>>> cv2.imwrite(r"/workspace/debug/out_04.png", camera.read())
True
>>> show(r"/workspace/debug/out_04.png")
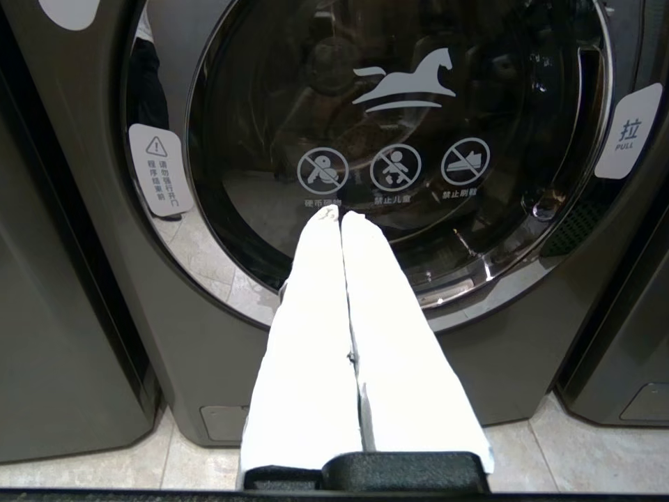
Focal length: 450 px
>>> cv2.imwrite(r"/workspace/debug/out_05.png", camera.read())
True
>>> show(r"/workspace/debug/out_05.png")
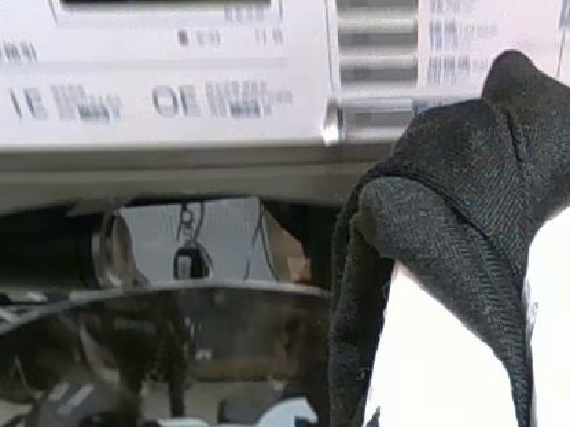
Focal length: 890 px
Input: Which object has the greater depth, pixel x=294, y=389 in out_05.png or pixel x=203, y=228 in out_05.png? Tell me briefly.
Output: Pixel x=294, y=389 in out_05.png lies farther out.
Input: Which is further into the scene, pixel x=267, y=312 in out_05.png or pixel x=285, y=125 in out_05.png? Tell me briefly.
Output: That's pixel x=267, y=312 in out_05.png.
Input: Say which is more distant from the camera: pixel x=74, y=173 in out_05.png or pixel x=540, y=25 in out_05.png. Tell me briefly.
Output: Pixel x=74, y=173 in out_05.png, I'd say.
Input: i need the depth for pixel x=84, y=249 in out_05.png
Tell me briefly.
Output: 16.3 inches.
